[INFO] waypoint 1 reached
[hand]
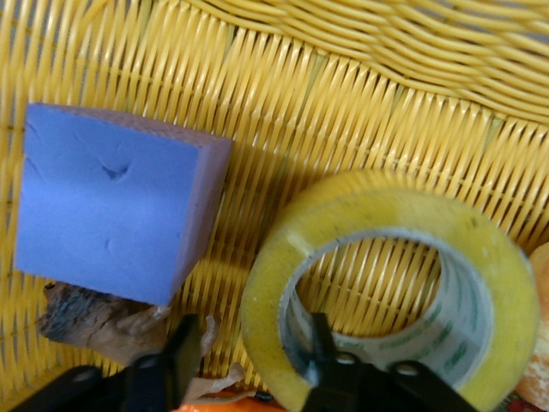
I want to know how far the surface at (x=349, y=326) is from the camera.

17.9 cm

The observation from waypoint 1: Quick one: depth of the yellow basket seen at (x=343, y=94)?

15.3 cm

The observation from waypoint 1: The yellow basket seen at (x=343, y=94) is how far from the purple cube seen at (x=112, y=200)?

10.8 cm

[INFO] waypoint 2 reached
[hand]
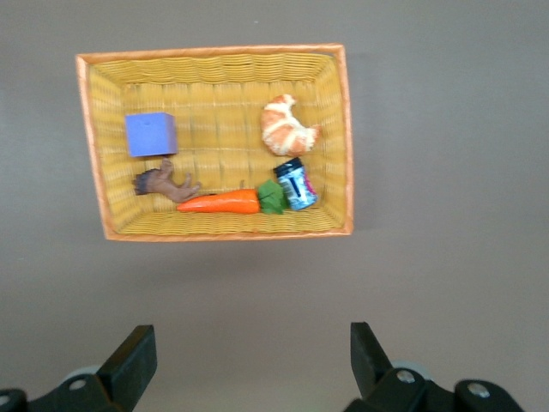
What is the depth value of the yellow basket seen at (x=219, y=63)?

49.4 cm

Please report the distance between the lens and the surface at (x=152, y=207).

57.0 cm

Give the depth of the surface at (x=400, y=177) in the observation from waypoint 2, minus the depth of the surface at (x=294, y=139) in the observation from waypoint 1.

40.2 cm

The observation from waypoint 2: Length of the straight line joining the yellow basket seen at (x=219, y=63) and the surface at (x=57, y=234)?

41.2 cm

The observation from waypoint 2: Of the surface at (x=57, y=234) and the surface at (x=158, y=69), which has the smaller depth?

the surface at (x=158, y=69)

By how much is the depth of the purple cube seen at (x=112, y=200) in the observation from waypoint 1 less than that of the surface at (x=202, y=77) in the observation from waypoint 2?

41.3 cm

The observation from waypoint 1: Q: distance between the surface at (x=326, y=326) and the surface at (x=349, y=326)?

4.3 cm

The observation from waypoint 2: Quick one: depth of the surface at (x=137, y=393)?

13.0 cm

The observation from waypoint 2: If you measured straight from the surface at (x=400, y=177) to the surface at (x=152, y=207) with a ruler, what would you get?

42.6 cm

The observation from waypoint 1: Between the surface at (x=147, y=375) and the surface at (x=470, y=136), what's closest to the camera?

the surface at (x=147, y=375)

